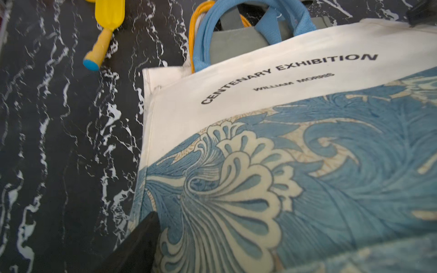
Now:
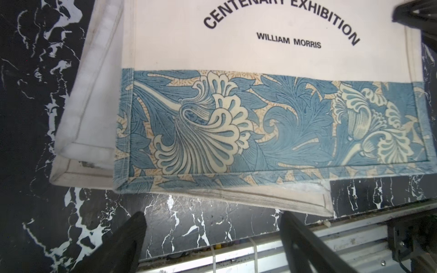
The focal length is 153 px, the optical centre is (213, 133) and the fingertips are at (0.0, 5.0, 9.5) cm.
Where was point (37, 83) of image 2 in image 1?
[96, 165]
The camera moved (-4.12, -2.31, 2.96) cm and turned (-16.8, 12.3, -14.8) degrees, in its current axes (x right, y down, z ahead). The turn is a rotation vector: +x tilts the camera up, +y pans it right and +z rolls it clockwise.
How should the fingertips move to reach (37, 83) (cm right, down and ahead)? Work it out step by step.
In image 1: (96, 165)
Lens distortion: small
With the camera's turn undone = (96, 165) rotated by (16.8, -12.3, 14.8) degrees = (31, 79)
Disparity in x = 31 - 37 = -6 px, too small to triangulate
Depth by eye ~ 17.4 cm
Right of the camera ~ -20.1 cm
Down from the camera ~ -5.3 cm
From the fingertips = (right, down, depth) - fingertips = (-20.1, -5.3, 17.4) - (0.0, 5.0, 9.5) = (-20.1, -10.3, 7.9) cm
Between the fingers? no
